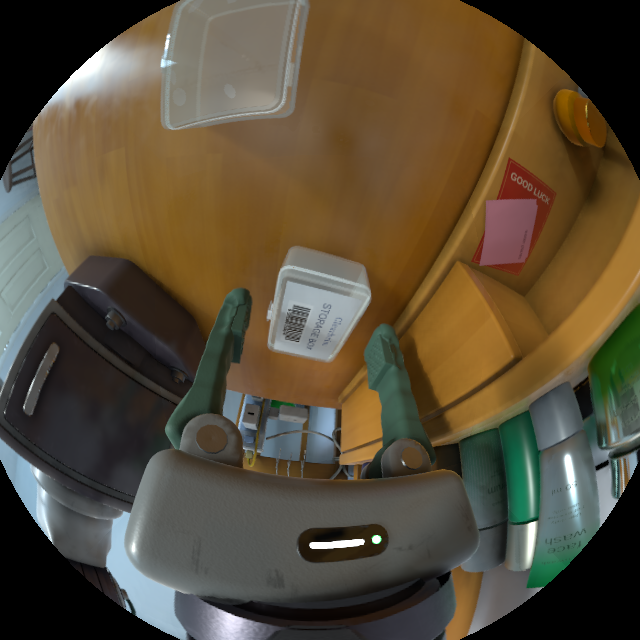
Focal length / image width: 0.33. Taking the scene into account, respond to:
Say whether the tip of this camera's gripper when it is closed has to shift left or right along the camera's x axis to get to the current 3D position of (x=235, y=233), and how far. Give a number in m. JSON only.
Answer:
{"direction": "left", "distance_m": 0.052}

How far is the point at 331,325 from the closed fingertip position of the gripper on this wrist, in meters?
0.012

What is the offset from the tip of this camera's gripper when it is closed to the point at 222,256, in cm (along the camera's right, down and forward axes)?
(-6.7, -5.1, 0.3)

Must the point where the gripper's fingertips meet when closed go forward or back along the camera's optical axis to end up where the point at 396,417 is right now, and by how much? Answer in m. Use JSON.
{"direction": "back", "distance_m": 0.056}

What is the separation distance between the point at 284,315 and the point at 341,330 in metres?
0.039

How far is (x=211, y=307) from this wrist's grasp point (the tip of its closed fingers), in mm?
108

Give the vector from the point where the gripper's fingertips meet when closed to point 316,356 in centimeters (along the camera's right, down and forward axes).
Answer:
(0.2, 2.5, 3.0)

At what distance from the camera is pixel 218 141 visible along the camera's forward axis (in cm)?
7.8

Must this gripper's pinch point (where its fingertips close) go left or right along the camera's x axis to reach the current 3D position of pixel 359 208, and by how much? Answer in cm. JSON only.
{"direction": "right", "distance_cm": 2.8}

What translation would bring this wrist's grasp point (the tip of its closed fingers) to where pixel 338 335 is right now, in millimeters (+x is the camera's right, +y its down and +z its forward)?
(18, 7, 9)

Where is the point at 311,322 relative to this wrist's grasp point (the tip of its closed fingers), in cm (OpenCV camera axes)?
(-0.1, -0.3, 0.0)

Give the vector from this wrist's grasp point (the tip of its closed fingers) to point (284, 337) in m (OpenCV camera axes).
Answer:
(-0.021, 0.008, 0.014)

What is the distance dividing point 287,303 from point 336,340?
4.6cm

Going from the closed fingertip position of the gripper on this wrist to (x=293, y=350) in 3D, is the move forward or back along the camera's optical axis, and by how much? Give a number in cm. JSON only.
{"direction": "forward", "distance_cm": 2.6}

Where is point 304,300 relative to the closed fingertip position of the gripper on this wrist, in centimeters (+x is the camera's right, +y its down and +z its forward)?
(-0.4, -1.5, -1.4)

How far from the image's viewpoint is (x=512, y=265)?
0.349 ft

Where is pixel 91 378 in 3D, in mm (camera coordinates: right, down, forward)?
(-199, 51, 99)

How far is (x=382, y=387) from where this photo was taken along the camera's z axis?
0.349ft

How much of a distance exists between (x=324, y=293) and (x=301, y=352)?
0.208 ft

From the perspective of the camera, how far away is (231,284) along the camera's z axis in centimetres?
15.8
